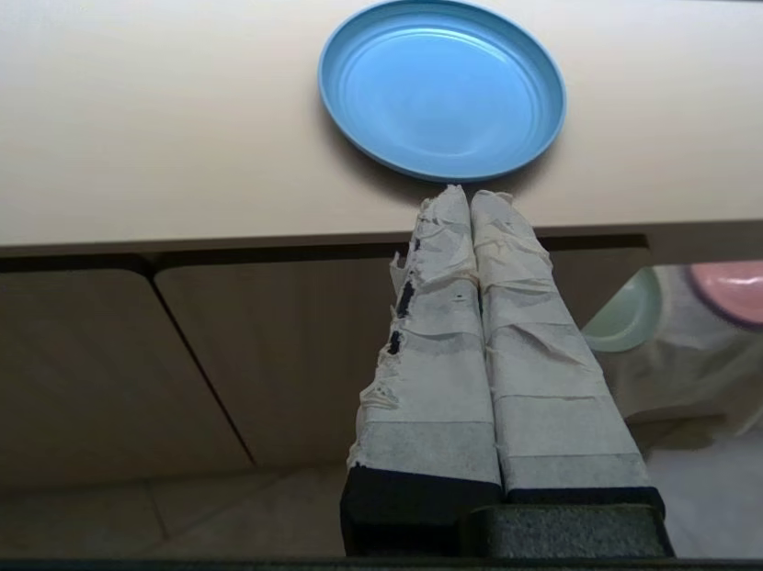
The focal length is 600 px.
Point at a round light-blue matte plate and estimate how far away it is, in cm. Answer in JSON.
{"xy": [440, 78], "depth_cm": 50.3}
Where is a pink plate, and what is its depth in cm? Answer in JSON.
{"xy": [755, 292], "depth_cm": 93.3}
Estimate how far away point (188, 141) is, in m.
0.442
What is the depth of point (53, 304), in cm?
44.5
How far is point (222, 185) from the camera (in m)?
0.427
